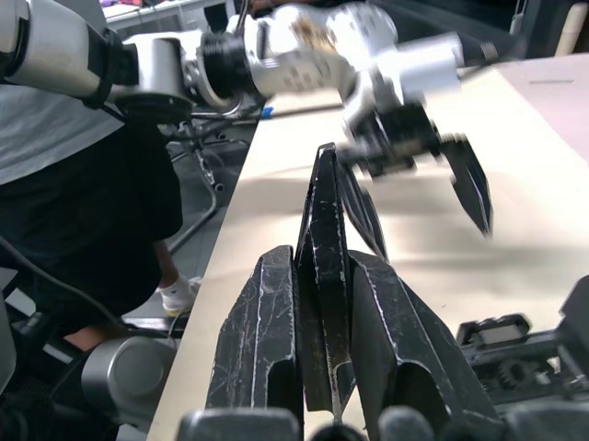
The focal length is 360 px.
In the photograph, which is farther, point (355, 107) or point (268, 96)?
point (268, 96)

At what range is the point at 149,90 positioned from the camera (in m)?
0.311

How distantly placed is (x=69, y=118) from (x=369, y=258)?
2.367ft

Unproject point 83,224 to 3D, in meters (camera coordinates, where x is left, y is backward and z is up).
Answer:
(0.401, -0.677, -0.014)

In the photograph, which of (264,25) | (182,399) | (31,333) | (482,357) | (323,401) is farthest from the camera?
(31,333)

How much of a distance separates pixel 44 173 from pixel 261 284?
0.704 meters

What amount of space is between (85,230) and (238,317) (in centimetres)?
72.5

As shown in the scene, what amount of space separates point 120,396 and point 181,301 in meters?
0.754

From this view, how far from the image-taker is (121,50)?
0.310 meters

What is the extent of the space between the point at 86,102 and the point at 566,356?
1.240 ft

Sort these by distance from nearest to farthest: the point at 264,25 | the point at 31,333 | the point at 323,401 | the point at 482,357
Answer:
the point at 323,401 → the point at 482,357 → the point at 264,25 → the point at 31,333

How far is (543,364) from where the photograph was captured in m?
0.166

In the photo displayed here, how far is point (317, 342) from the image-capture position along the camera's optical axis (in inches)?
3.33

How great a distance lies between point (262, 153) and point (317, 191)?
16.08 inches

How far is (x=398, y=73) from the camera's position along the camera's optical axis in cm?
23.5

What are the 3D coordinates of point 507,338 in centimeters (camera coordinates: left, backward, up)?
(-10.2, -17.3, -5.9)

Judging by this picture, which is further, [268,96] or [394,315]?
[268,96]

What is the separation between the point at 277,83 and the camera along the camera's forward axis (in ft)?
1.075

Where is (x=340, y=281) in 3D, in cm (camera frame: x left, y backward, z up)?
(-1.0, -8.1, -1.4)

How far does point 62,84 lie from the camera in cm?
28.3

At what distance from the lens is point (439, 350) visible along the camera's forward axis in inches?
2.38

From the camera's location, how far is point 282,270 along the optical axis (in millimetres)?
77

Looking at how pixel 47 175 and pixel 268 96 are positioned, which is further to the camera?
pixel 47 175
